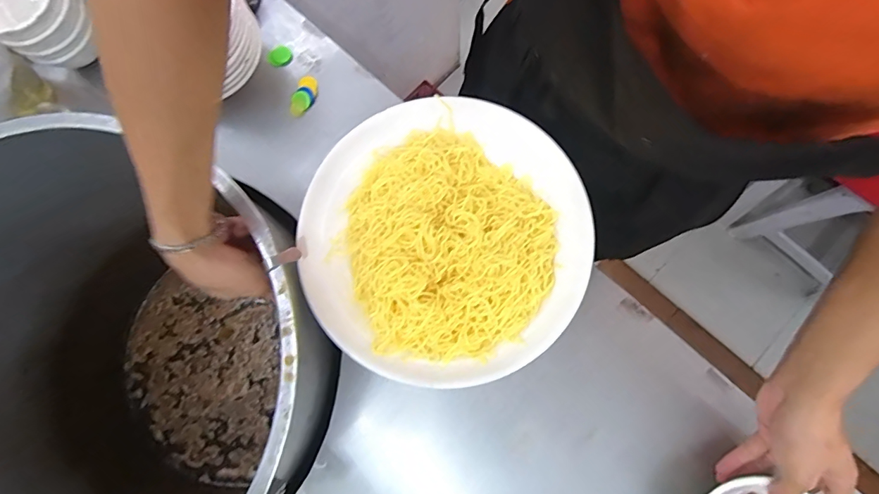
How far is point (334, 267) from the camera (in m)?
0.433
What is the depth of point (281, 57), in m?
0.582
